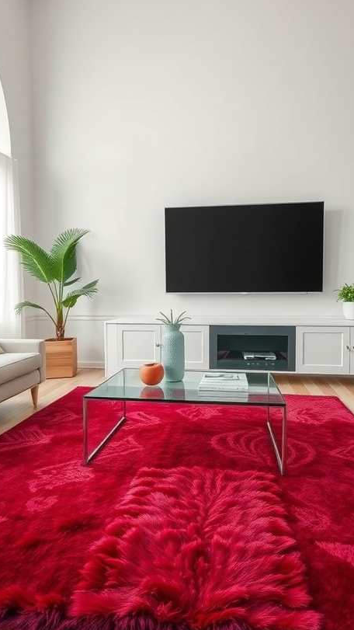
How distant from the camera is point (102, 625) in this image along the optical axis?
3.95 feet

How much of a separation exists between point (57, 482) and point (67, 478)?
5 centimetres

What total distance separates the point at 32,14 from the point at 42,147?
54.4 inches

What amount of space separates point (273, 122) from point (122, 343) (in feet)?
8.52

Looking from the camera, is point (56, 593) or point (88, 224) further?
point (88, 224)

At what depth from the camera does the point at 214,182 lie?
4638 millimetres

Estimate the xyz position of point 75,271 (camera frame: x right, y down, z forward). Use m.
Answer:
(-1.06, -0.46, 4.86)

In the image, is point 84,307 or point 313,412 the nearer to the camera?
point 313,412

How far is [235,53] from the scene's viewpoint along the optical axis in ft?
14.8

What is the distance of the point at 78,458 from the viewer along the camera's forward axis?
234cm

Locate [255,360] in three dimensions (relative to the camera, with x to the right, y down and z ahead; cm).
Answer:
(70, 41, 418)

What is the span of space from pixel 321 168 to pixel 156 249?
180 cm

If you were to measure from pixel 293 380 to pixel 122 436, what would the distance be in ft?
7.07

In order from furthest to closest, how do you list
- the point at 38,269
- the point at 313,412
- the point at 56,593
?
1. the point at 38,269
2. the point at 313,412
3. the point at 56,593

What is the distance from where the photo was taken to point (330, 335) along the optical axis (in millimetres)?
4088

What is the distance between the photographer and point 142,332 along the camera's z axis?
4334mm

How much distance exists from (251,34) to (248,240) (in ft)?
6.60

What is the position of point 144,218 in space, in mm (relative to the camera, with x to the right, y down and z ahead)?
(-333, -994, 4778)

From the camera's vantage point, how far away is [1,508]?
1.83 metres

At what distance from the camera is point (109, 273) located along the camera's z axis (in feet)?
15.9

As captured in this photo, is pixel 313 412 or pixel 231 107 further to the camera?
pixel 231 107

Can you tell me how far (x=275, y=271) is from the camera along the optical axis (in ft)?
14.7

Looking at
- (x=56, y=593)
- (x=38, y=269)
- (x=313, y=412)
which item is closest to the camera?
(x=56, y=593)
